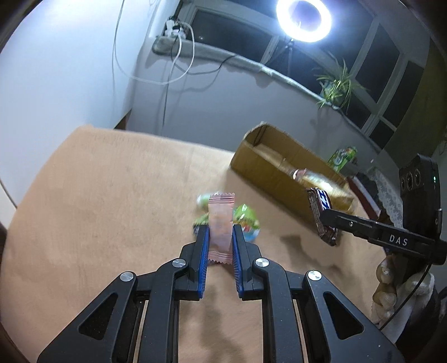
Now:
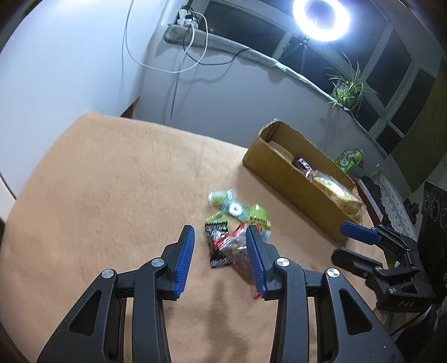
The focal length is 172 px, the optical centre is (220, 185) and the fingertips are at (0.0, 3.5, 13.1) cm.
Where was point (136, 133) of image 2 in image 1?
[127, 143]
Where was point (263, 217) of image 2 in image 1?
[250, 217]
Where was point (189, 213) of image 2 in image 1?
[179, 216]
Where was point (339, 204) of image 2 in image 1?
[329, 200]
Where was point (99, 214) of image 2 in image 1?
[94, 219]
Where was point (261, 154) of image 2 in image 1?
[247, 157]
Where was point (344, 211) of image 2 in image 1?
[334, 207]
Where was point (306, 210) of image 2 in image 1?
[296, 209]
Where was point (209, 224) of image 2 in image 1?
[197, 226]
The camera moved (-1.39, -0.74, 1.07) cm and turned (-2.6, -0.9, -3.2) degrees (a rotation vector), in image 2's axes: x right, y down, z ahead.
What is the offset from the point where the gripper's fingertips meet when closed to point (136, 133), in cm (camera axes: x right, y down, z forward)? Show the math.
Match in image 1: (127, 143)
Lens distortion: too large to triangulate
Depth by eye ≈ 25.3 cm
Right of the camera ≈ -14.1 cm
Down from the camera ≈ -8.8 cm
From the fingertips = (right, down, depth) - fingertips = (-14.1, -8.8, 25.3) - (0.0, 3.5, 13.1) = (-14.1, -12.3, 12.2) cm
Is that point where the fingertips would close? no
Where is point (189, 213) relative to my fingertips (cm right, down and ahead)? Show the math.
Match in image 1: (179, 216)
Lens distortion: small
Without the rotation = (179, 216) rotated by (2.6, 0.9, 3.2) degrees = (181, 206)
Disparity in x = 181 - 189 = -8 px, too small to triangulate
Depth by eye ≈ 20.2 cm
Right of the camera ≈ -3.8 cm
Down from the camera ≈ 3.4 cm
From the fingertips = (right, down, depth) - fingertips = (-3.8, 3.4, 20.2) - (0.0, 3.5, 13.1) = (-3.8, -0.1, 7.1) cm
Is that point where the fingertips would close? no
